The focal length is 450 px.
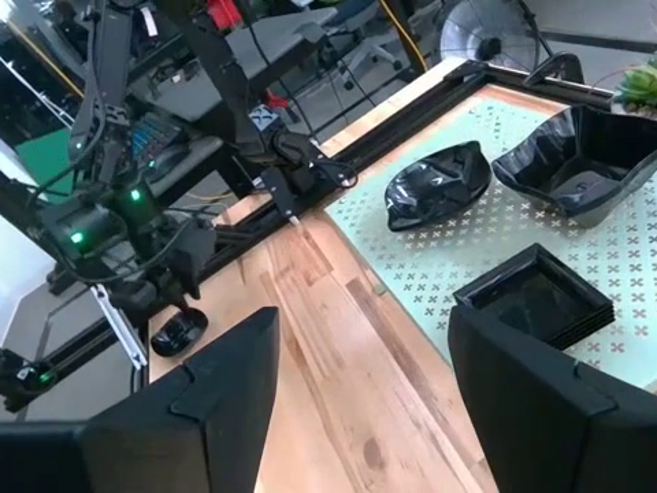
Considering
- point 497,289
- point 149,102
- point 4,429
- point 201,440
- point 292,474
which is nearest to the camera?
point 4,429

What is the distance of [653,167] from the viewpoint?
0.277 metres

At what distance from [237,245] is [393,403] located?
0.426 m

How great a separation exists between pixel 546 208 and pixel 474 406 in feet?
0.919

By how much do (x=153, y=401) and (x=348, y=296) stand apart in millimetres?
512

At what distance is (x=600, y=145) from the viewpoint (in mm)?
320

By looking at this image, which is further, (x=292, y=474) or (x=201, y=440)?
(x=292, y=474)

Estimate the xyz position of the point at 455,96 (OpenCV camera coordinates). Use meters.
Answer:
(0.220, -0.260, 0.769)

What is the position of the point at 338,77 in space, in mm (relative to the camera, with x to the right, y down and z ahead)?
(85, -1362, 3572)

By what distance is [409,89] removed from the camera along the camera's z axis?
2.948 ft

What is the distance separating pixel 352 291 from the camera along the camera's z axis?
0.573 metres

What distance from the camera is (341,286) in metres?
0.587

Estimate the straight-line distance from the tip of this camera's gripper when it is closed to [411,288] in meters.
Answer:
0.235

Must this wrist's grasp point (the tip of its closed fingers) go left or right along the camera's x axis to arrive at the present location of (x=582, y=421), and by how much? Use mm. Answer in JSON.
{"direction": "right", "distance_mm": 24}

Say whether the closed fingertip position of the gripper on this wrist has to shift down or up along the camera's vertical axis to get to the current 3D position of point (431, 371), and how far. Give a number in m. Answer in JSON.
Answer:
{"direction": "down", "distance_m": 0.105}

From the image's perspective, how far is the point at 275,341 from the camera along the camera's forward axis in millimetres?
98

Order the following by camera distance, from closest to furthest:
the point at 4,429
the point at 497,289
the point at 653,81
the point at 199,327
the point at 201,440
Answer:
the point at 4,429 < the point at 201,440 < the point at 497,289 < the point at 653,81 < the point at 199,327

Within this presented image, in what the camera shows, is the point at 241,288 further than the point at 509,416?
Yes

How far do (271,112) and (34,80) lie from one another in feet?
11.254

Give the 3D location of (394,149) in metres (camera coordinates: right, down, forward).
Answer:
(0.114, -0.166, 0.764)

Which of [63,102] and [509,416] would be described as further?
[63,102]

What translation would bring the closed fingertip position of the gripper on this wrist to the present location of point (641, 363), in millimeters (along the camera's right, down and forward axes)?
(151, 42, 118)

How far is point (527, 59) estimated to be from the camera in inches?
79.48

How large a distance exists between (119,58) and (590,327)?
0.542 metres

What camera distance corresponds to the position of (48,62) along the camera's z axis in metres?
3.144

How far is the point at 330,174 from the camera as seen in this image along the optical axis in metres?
0.750

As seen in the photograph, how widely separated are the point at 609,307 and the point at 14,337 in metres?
3.858
